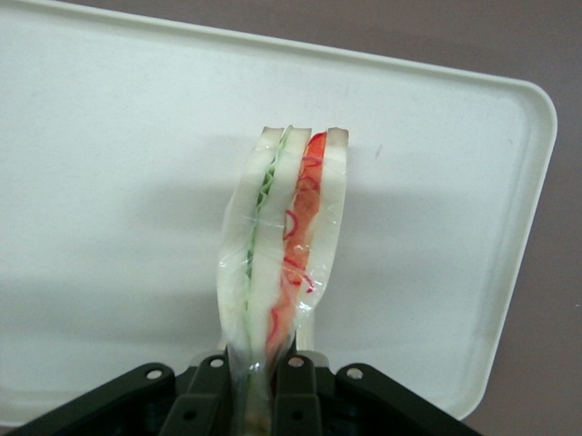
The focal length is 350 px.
the spot at x=5, y=222 depth estimate: 21cm
the spot at x=189, y=423 depth estimate: 8cm
the spot at x=476, y=345 depth estimate: 28cm
the spot at x=406, y=17 depth estimate: 22cm
